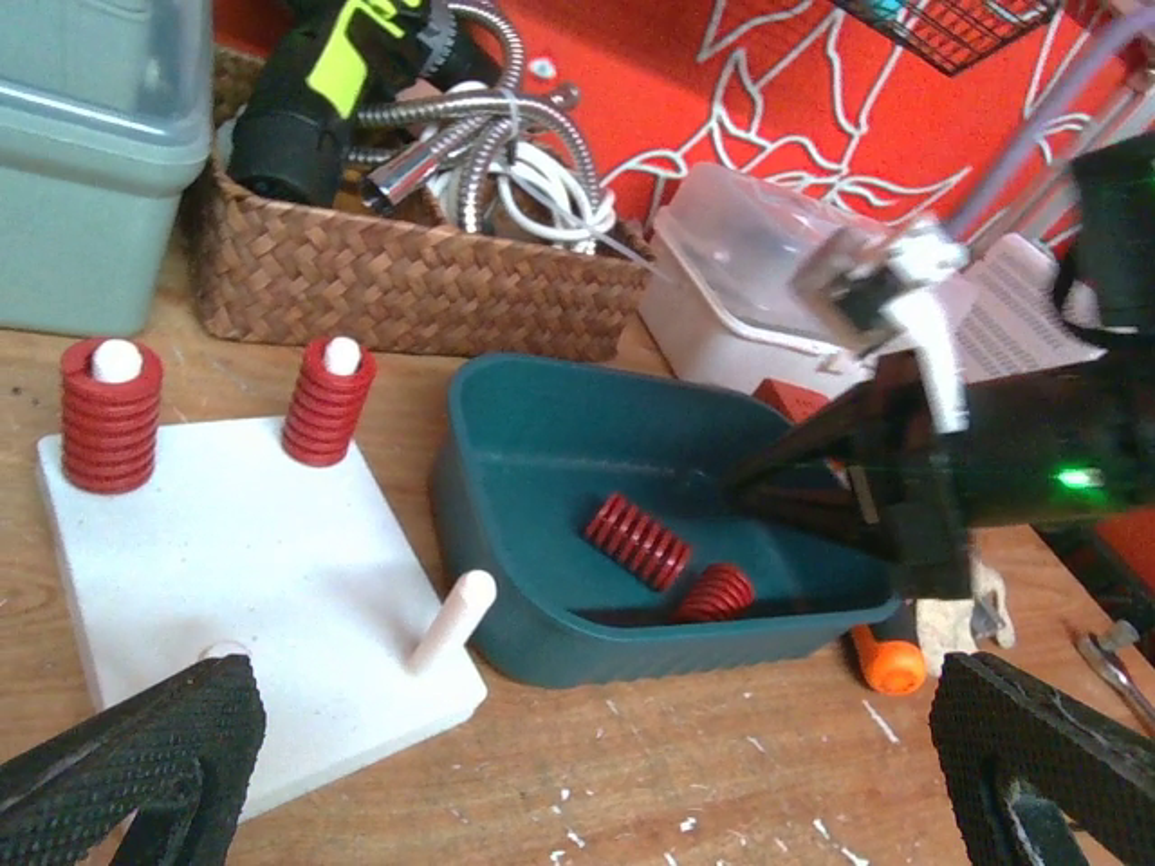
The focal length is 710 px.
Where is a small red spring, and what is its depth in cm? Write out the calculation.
Location: (619, 531)
Endpoints: (597, 512), (680, 573)
Size in the image = sqrt((680 - 597)^2 + (573 - 512)^2) = 103 px
Real size: about 5.3 cm
Distance = focal length * real size / size in the image = 710 * 5.3 / 103 = 36.5 cm
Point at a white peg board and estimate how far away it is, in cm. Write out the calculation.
Location: (255, 549)
Endpoints: (81, 658), (394, 516)
Size in the image = sqrt((394 - 81)^2 + (658 - 516)^2) = 344 px
Real size: about 12.3 cm
Distance = focal length * real size / size in the image = 710 * 12.3 / 344 = 25.4 cm
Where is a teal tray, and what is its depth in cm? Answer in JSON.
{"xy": [547, 433], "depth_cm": 39.7}
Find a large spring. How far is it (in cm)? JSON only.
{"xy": [719, 596], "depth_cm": 35.3}
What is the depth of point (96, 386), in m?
0.229
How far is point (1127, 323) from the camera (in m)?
0.229
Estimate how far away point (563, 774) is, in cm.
28.2
